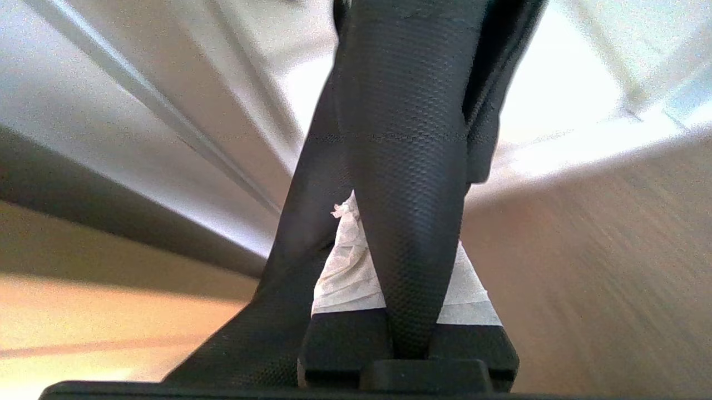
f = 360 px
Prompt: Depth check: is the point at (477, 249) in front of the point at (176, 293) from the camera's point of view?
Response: no

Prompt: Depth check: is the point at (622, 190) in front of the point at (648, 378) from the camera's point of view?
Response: no

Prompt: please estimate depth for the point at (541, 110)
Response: The point at (541, 110) sits about 0.862 m away.

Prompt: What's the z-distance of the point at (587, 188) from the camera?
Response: It's about 0.864 m away.

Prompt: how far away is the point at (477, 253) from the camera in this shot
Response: 0.831 m, roughly.

